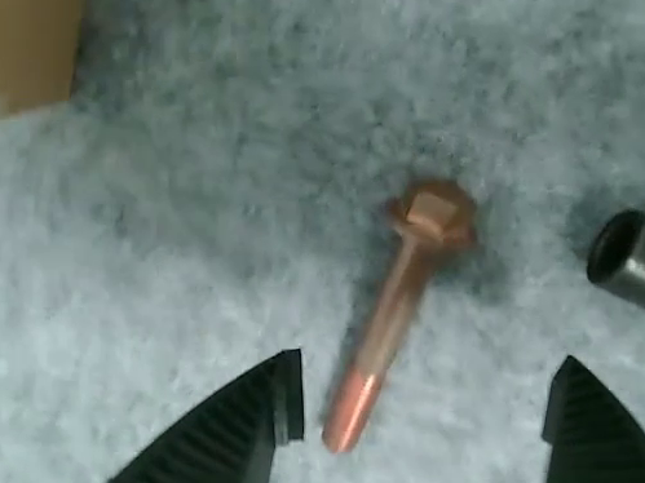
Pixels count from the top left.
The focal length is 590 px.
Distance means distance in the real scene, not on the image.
Query: Quick check: how far is the point at (104,109) from the point at (172,146)?
Result: Roughly 0.018 m
Query: Quick check: how far is the point at (141,394) from the point at (529,165)?
Result: Roughly 0.120 m
Query: Quick check: how far is the point at (376,215) from the point at (356,65)?
Result: Roughly 0.035 m
Query: is the point at (141,394) further away than 0.08 m from cam
(yes/no)
Result: Yes
